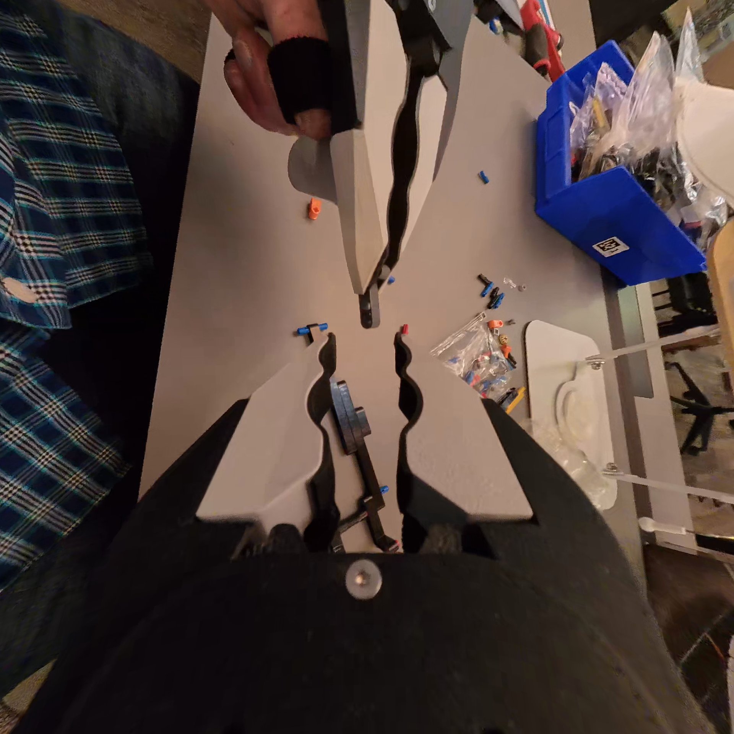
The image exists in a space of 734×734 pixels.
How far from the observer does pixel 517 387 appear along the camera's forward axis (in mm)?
350

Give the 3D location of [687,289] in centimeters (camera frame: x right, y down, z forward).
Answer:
(163.2, -39.5, 157.0)

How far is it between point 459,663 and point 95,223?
290 mm

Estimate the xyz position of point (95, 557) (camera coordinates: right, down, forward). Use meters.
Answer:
(-0.177, 0.125, 0.201)

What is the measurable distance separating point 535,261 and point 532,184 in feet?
0.41

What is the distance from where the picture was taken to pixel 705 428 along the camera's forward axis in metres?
2.04

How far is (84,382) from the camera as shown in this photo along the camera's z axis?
0.20 m

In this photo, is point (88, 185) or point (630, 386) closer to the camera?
point (88, 185)

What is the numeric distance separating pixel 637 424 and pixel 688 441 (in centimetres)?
231.7

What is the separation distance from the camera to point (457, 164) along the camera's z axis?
0.36 m

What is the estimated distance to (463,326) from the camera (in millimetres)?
324

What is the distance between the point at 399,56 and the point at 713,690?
63.3 centimetres

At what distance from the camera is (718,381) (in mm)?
2730

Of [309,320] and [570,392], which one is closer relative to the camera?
[309,320]

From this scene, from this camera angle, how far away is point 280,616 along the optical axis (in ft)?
0.15

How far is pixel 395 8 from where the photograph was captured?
4.44 inches
